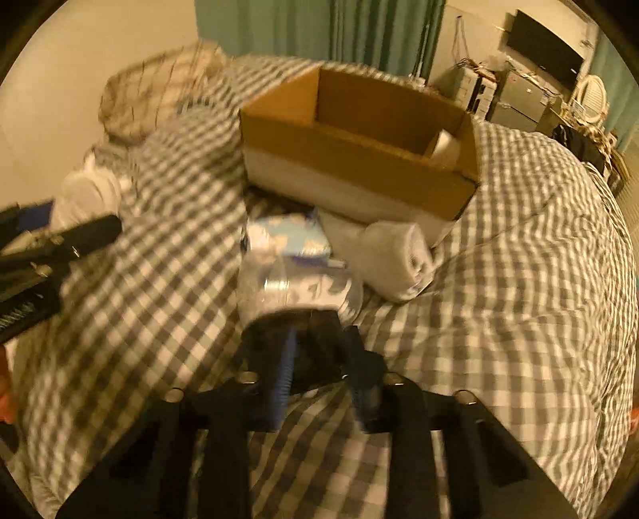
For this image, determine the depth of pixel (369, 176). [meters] 0.186 m.
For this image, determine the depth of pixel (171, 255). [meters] 0.178 m.
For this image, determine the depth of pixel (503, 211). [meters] 0.222 m.
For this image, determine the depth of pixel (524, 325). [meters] 0.131 m.
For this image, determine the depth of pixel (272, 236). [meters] 0.220 m.
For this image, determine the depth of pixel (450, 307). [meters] 0.166 m.
